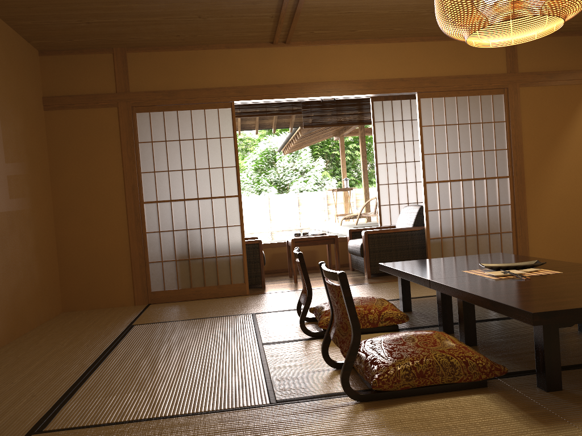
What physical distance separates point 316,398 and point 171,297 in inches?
122

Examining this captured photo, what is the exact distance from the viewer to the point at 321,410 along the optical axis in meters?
2.03

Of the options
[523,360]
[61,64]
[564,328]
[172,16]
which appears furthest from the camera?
[61,64]

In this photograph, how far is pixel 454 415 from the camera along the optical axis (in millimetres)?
1880

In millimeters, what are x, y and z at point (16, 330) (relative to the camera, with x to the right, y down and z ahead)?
(-2087, 777, 3834)

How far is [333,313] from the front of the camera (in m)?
2.49

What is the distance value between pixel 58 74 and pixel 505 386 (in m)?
4.62

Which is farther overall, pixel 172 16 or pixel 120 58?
pixel 120 58

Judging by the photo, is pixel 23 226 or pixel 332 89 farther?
pixel 332 89

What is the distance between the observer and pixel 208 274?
7846 mm

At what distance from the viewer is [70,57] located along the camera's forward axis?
15.8 feet

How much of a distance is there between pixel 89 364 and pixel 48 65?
3.19 m

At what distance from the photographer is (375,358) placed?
2195 millimetres

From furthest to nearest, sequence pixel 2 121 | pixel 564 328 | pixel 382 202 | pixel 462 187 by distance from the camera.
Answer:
pixel 382 202 → pixel 462 187 → pixel 2 121 → pixel 564 328

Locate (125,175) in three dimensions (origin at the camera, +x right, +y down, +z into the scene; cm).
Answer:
(-160, -51, 488)

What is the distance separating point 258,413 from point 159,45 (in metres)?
3.96

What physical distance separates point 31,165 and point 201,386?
2.98 m

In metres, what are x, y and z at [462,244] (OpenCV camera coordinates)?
(2.81, 0.28, 8.25)

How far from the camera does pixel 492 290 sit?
2.42 m

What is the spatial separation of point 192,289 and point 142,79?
2.10 metres

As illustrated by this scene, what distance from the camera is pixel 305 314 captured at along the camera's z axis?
3.18 m

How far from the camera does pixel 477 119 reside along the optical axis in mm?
8739
